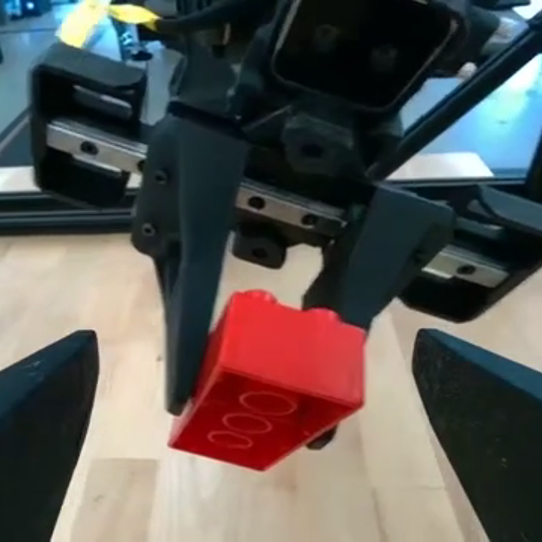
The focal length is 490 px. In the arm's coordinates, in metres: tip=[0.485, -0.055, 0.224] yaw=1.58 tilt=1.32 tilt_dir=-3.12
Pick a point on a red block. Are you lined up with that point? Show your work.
Red block: at (274, 383)
Where the gripper would land, going straight down: (255, 360)
Gap right in the image ≈ 0.003 m
Gap up in the image ≈ -0.009 m
Image right, in the arm's axes = (cos(yaw), sin(yaw)) = (cos(1.58), sin(1.58)) = (-0.009, 1.000)
Image up, in the arm's axes = (-sin(yaw), cos(yaw)) = (-1.000, -0.009)
Move = gap right * image right + gap up * image up = 0.003 * (-0.009, 1.000) + (-0.009) * (-1.000, -0.009) = (0.009, 0.003) m
Goal = tip + move = (0.485, -0.055) + (0.009, 0.003) = (0.494, -0.052) m
Distance to move = sqrt(0.009^2 + 0.003^2) = 0.009 m
Lined up (within 0.02 m)? 0.009 < 0.02, so yes
